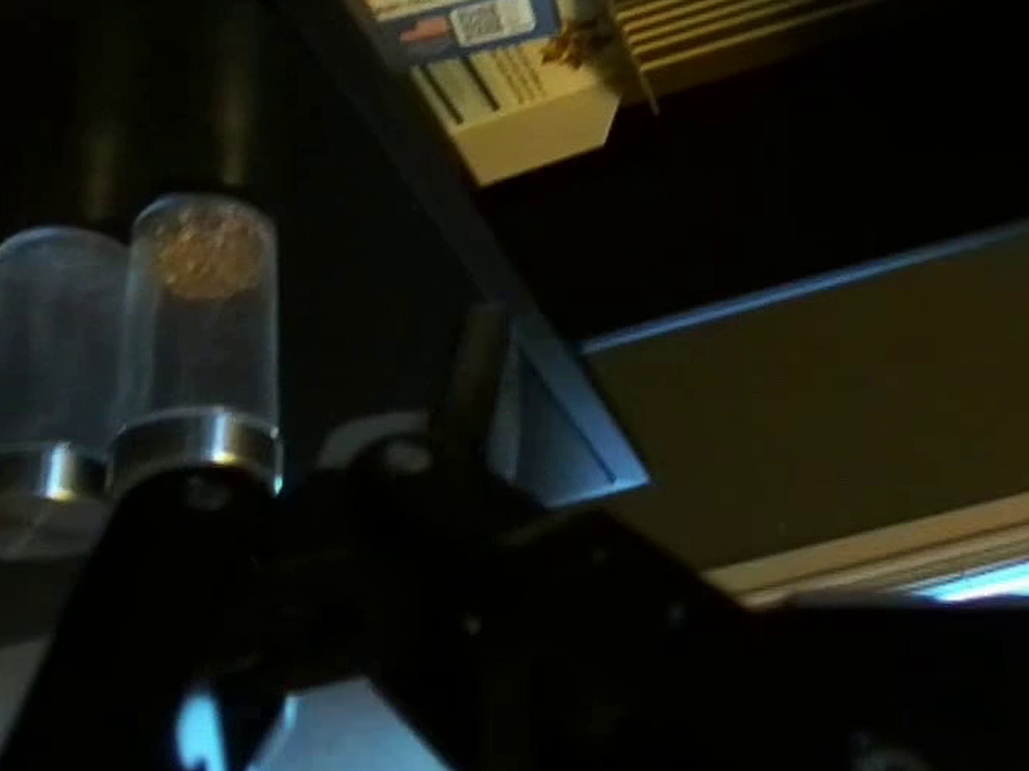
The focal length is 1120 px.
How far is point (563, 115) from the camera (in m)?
0.60
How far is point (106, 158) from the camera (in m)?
0.32
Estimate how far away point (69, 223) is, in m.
0.34
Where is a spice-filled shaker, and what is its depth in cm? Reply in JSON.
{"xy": [200, 334], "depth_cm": 32.0}
